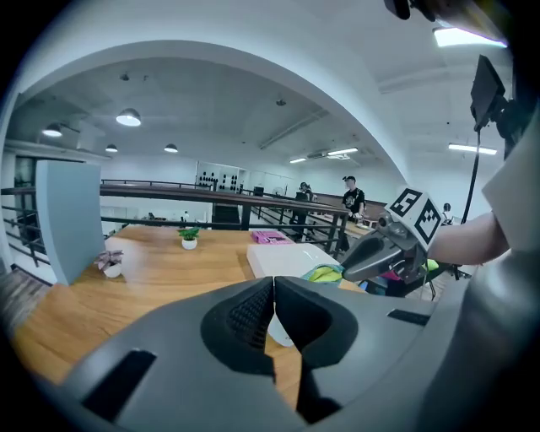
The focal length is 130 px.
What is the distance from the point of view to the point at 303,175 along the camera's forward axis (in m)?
5.94

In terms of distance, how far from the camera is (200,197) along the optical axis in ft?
2.49

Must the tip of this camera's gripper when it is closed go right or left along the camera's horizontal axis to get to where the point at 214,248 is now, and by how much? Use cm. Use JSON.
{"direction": "left", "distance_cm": 26.0}

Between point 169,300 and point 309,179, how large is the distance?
6339 millimetres

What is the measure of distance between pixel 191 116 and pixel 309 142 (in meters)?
4.36

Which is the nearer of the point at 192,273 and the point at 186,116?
the point at 192,273

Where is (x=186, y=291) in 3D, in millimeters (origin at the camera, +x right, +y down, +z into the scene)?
(-225, 206, 274)

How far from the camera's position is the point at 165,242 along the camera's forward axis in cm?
47.1

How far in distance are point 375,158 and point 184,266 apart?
19.594 ft

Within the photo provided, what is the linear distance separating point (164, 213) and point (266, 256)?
21.753ft

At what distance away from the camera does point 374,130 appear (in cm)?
138.6

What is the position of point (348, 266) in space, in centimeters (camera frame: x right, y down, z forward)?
(13.6, 9.1, 19.5)

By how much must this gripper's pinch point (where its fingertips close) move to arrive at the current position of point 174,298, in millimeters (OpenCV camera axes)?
(-251, 157, 129)

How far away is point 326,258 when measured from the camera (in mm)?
487

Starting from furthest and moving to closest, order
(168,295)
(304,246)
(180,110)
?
(180,110) → (304,246) → (168,295)

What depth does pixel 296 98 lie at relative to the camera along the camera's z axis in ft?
7.82

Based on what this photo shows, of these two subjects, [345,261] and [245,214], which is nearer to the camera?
[345,261]

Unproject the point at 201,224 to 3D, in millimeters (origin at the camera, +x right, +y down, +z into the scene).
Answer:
(-486, 72, 820)

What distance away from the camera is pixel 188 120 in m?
3.43

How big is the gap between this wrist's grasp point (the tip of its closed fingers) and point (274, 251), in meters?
0.38

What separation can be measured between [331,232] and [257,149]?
530.0 cm

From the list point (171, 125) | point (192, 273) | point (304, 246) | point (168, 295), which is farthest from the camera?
point (171, 125)

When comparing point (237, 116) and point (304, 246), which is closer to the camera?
point (304, 246)

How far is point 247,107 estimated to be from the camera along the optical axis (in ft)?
9.75

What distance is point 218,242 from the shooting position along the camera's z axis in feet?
1.97

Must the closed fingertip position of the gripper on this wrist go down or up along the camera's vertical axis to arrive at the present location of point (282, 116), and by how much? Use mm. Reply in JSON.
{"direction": "up", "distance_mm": 2991}

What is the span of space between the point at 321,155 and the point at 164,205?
7.10m
